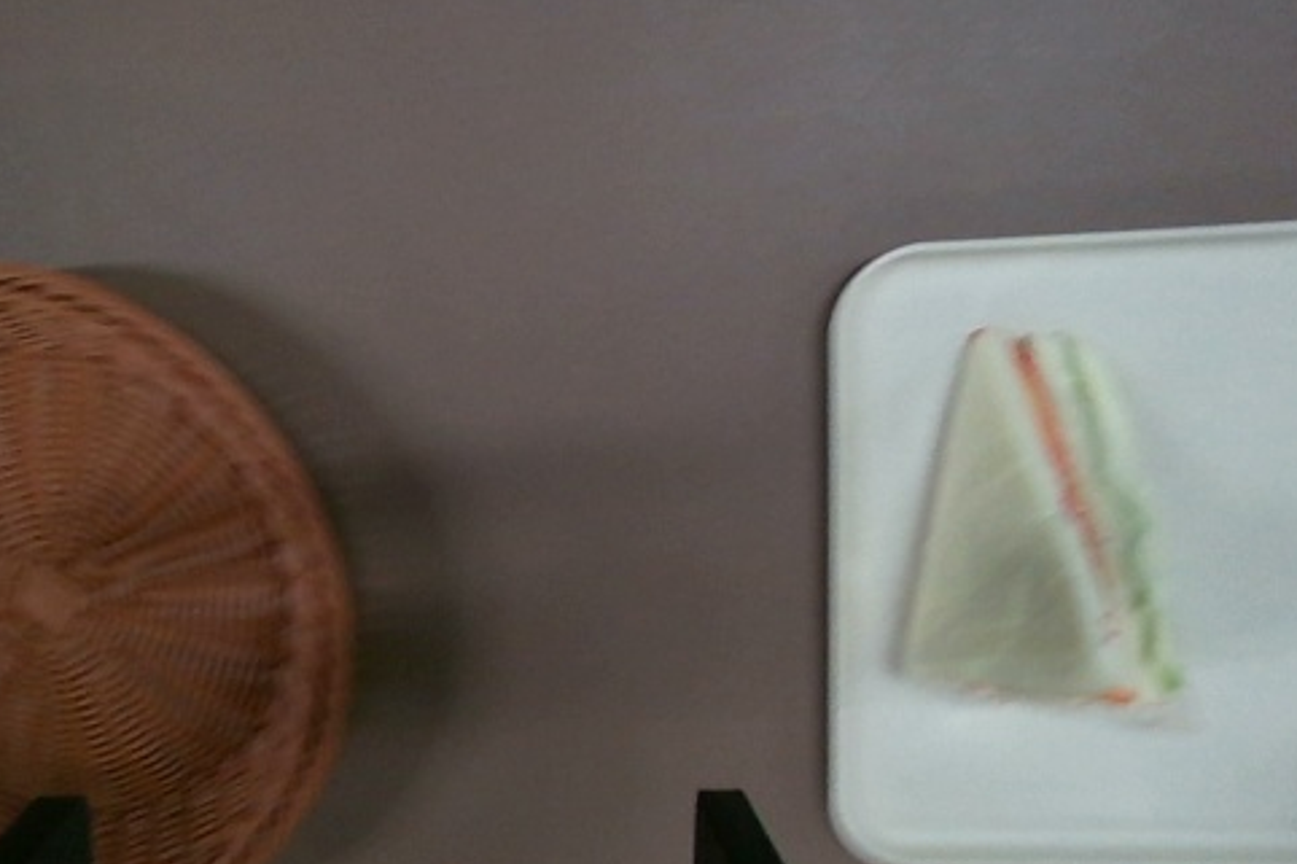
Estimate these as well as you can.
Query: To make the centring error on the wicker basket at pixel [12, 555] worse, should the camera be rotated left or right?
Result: Right.
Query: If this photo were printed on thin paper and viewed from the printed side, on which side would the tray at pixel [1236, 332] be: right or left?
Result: Right.
